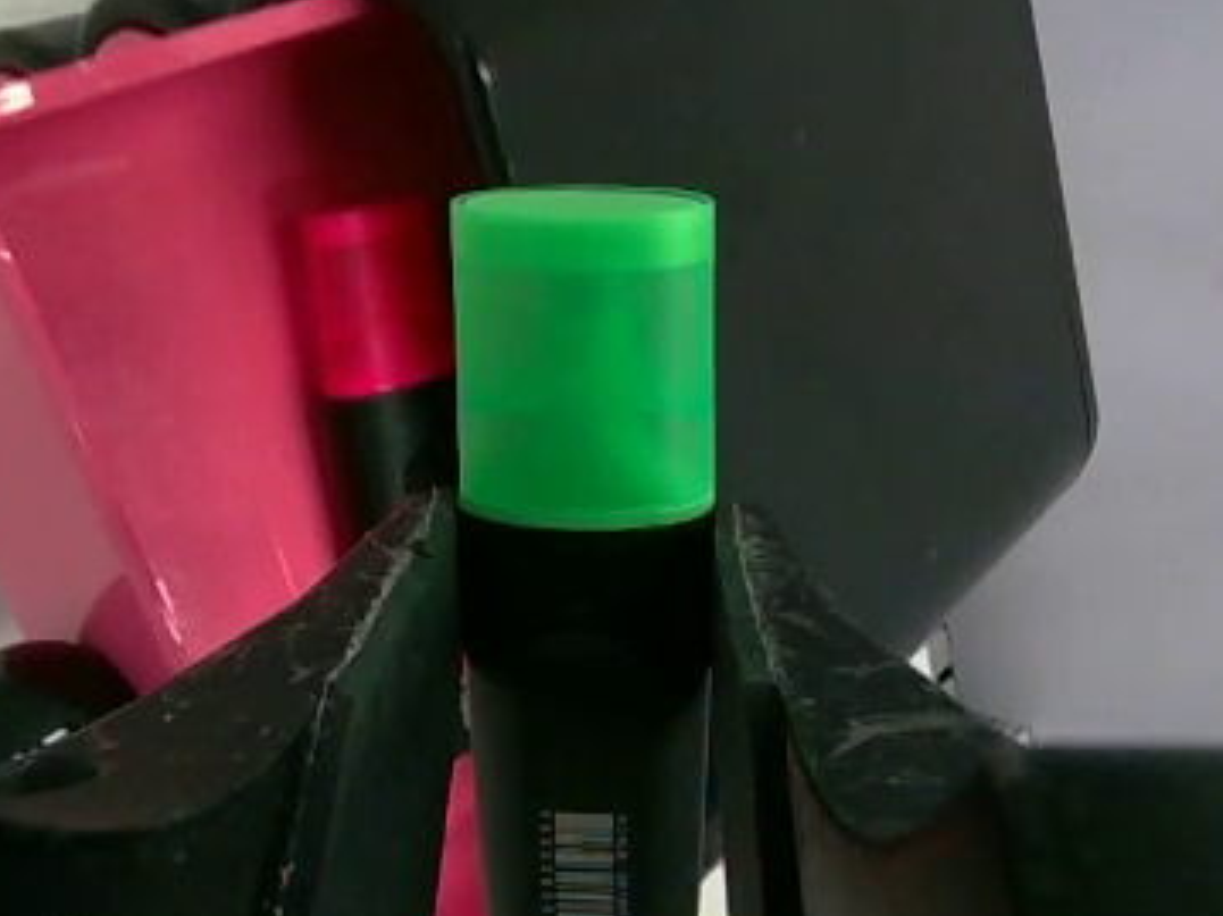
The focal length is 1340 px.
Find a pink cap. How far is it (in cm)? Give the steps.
Pixel: (373, 257)
Edges: (368, 206), (389, 388)
Size in pixels = √((389 − 368)² + (388 − 206)²) = 183 px
Real size ≈ 3.2 cm
Depth = focal length × real size / size in pixels = 1340 × 3.2 / 183 = 23.4 cm
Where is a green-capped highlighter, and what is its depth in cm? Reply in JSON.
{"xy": [584, 284], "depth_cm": 12.9}
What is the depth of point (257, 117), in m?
0.228
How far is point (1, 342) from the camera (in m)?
0.171
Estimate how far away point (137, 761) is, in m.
0.077
